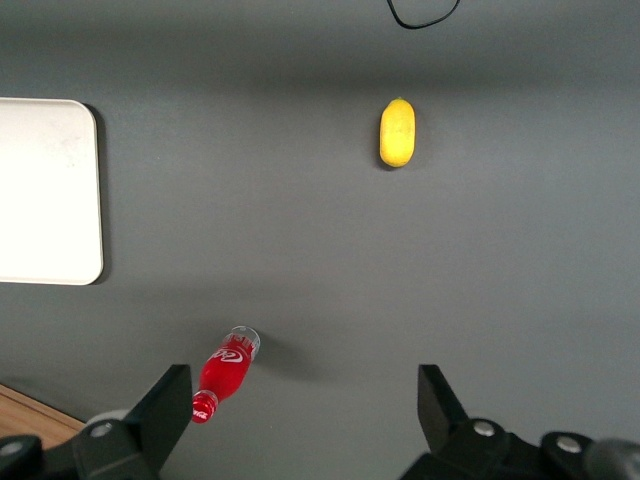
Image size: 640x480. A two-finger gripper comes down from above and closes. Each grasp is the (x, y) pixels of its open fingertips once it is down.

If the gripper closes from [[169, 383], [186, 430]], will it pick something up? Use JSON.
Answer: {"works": false, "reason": "misses"}

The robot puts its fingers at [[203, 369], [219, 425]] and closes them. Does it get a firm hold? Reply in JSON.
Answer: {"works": true}

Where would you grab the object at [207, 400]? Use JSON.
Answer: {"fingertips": [[196, 373], [231, 415]]}

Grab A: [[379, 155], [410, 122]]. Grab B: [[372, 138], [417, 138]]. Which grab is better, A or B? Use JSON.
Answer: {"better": "B", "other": "too_narrow"}

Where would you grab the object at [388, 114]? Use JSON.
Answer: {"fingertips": [[371, 134], [418, 134]]}

